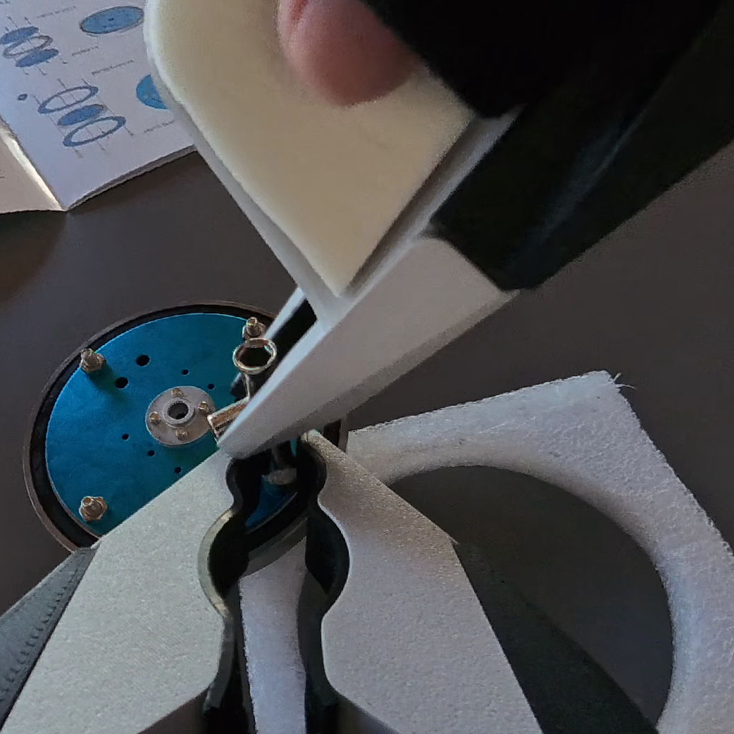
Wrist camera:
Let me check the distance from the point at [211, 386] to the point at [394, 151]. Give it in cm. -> about 10.3 cm
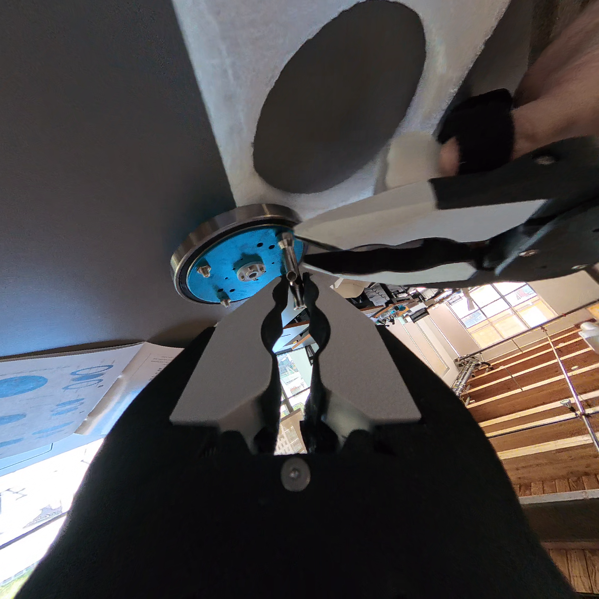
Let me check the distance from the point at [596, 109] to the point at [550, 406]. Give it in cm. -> about 539.9 cm
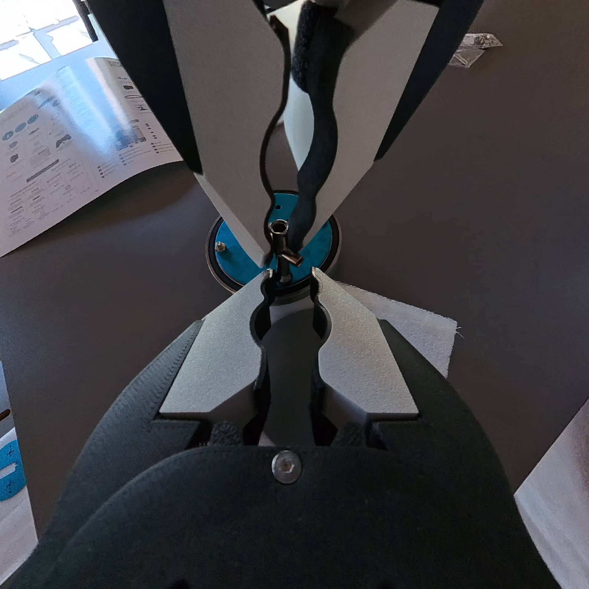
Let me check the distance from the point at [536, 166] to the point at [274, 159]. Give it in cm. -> about 22.7 cm
